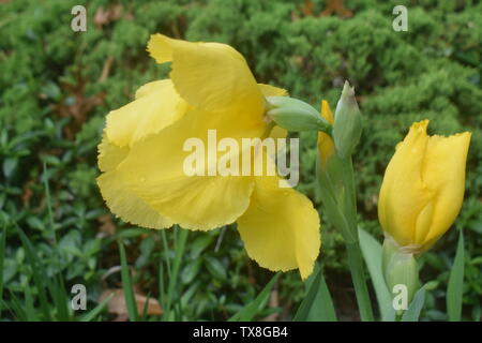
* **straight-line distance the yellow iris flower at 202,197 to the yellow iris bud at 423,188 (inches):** 4.2
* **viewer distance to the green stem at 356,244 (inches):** 18.4
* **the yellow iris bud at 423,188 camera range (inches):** 18.4
